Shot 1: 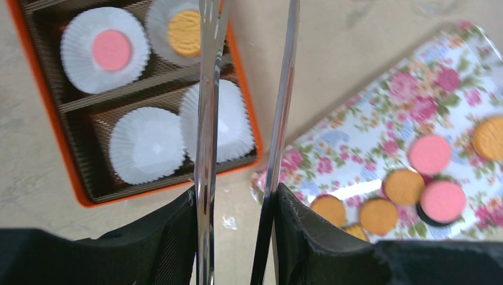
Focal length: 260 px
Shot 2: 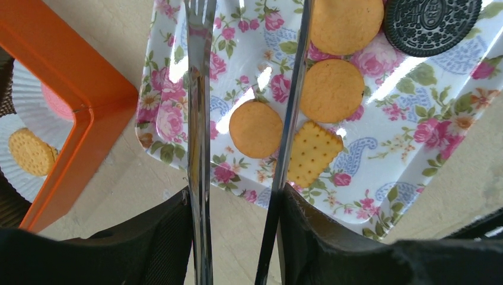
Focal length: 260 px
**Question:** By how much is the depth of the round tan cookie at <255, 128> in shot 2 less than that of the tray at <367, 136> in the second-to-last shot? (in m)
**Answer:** 0.101 meters

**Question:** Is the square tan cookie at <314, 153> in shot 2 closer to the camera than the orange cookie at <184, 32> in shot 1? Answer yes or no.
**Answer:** Yes

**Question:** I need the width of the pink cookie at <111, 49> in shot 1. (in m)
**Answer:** About 0.045 meters

